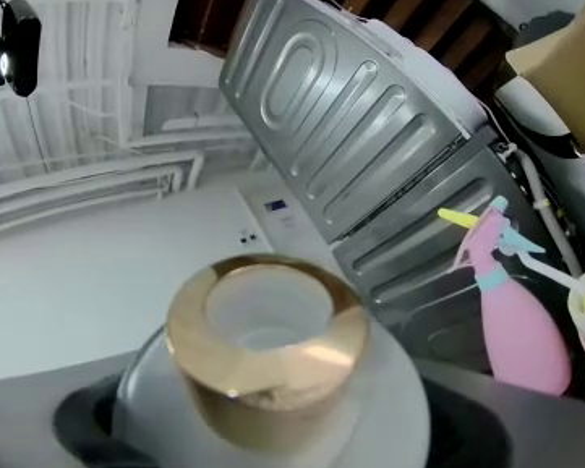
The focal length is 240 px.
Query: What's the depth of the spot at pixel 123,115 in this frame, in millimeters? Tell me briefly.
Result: From where the picture was taken, the spot at pixel 123,115 is about 1321 mm away.
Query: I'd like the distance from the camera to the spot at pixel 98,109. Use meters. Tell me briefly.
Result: Looking through the camera, the spot at pixel 98,109 is about 1.393 m away.
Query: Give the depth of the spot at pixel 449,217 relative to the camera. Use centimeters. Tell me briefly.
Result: The spot at pixel 449,217 lies at roughly 29.4 cm from the camera.
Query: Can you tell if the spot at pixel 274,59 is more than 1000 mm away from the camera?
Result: Nope
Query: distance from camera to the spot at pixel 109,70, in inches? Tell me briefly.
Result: From the lens, the spot at pixel 109,70 is about 48.0 in away.
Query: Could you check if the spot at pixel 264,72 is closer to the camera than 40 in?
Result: Yep
